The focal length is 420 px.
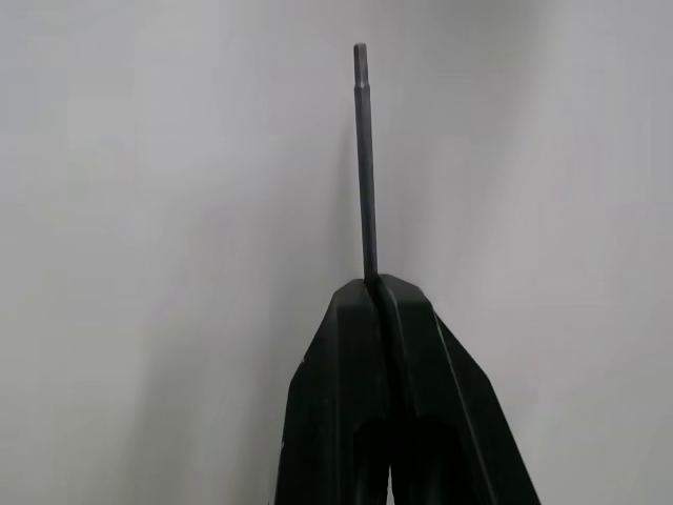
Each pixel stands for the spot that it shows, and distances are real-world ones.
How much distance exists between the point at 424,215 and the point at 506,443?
0.293 ft

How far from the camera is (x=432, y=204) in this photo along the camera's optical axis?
0.138 m

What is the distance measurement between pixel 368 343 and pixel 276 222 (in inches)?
2.82

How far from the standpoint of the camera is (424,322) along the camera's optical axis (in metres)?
0.071

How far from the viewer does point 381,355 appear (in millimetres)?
68

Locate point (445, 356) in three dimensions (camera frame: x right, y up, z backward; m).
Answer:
(0.018, -0.016, -0.066)

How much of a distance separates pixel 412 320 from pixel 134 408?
4.01 inches

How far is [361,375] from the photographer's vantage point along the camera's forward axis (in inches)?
2.50

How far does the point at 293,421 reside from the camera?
6.0 cm

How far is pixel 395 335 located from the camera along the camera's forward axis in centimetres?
7.0

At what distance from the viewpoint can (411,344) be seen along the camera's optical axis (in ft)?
0.218

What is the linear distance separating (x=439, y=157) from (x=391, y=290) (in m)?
0.074

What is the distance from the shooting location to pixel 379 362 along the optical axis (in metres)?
0.066

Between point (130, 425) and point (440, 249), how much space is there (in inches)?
4.48

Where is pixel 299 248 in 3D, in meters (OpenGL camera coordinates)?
(-0.010, 0.001, -0.133)

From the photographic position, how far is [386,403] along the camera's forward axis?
0.061 m

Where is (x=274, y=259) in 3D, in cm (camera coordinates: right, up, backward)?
(-1.8, -0.2, -13.3)
